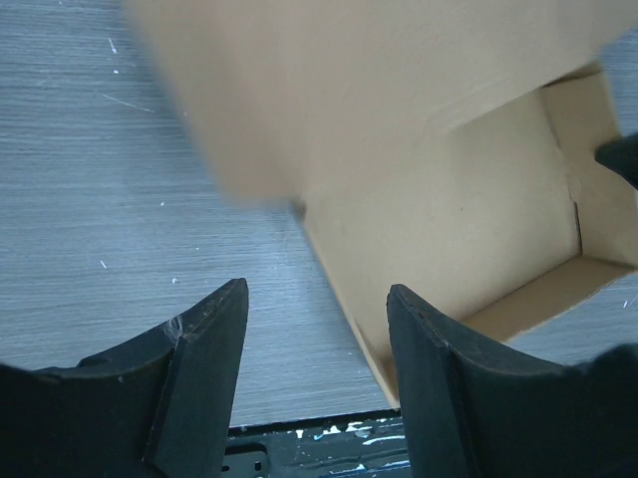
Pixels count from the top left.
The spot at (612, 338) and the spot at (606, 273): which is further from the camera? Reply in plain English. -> From the camera's viewpoint, the farther of the spot at (612, 338) and the spot at (606, 273) is the spot at (612, 338).
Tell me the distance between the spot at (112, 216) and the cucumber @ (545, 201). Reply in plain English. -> I don't see the cucumber anywhere in the frame.
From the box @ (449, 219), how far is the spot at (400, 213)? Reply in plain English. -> Taking depth into account, the box @ (449, 219) and the spot at (400, 213) are 4.9 cm apart.
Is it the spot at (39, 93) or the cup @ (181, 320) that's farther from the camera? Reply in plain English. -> I can't find the cup in this picture.
